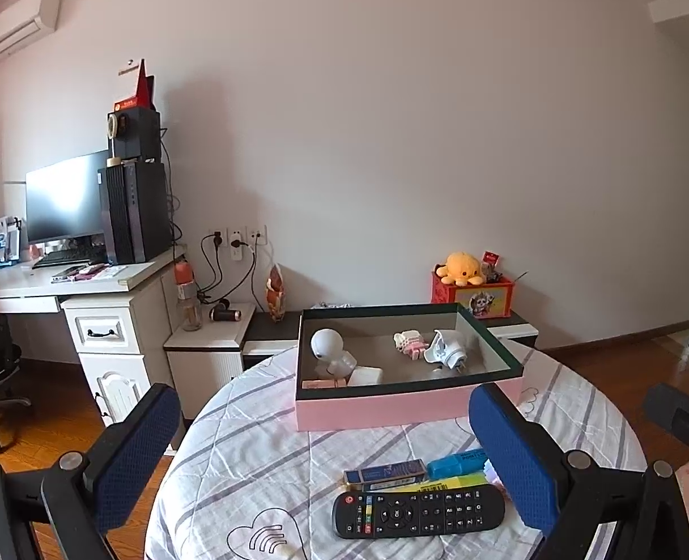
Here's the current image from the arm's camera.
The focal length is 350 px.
Query: the depth at the spot at pixel (x=161, y=371)?
[A] 333 centimeters
[B] 193 centimeters
[C] 111 centimeters
[D] 64 centimeters
Result: [C] 111 centimeters
Query: camera to the spot at pixel (x=116, y=161) distance pls
[A] 429 centimeters
[B] 207 centimeters
[C] 888 centimeters
[D] 100 centimeters
Result: [D] 100 centimeters
Query: Depth ordering question: the spot at pixel (x=110, y=204) in front of the spot at pixel (x=77, y=100) relative to the camera?
[A] Yes
[B] No
Result: [A] Yes
Query: how far between the spot at pixel (x=94, y=368) and the spot at pixel (x=77, y=100)
[A] 73 centimeters
[B] 131 centimeters
Result: [B] 131 centimeters
Query: I need the actual distance from the spot at pixel (x=110, y=204) to the spot at pixel (x=116, y=161), not the on-screen one.
[A] 5 centimeters
[B] 30 centimeters
[C] 9 centimeters
[D] 16 centimeters
Result: [D] 16 centimeters
Query: Camera distance of the spot at pixel (x=94, y=368)?
[A] 98 centimeters
[B] 213 centimeters
Result: [A] 98 centimeters
